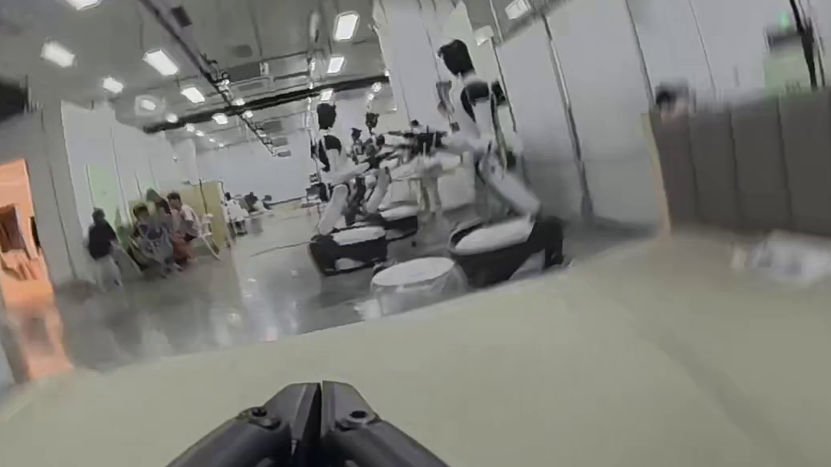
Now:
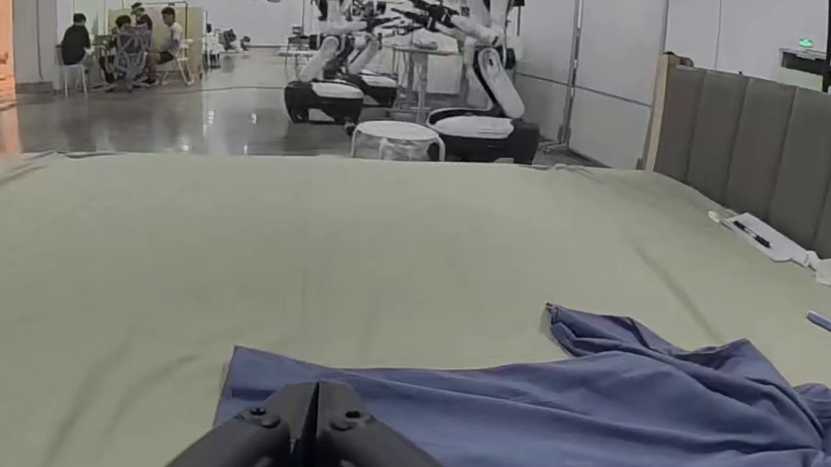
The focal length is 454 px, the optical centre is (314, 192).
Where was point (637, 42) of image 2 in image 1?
[626, 94]
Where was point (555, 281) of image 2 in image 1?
[566, 412]
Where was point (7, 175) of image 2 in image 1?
[40, 393]
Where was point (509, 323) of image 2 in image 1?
out of view
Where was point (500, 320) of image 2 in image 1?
out of view
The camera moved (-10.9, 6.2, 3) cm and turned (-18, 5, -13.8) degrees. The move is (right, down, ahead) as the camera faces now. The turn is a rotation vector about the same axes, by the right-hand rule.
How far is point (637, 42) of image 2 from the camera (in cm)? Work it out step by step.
Same point in image 1: (626, 94)
Lens distortion: too large to triangulate
Depth by eye ≈ 243.3 cm
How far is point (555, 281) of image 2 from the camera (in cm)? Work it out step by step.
Same point in image 1: (566, 412)
Lens distortion: too large to triangulate
Depth by eye ≈ 56.9 cm
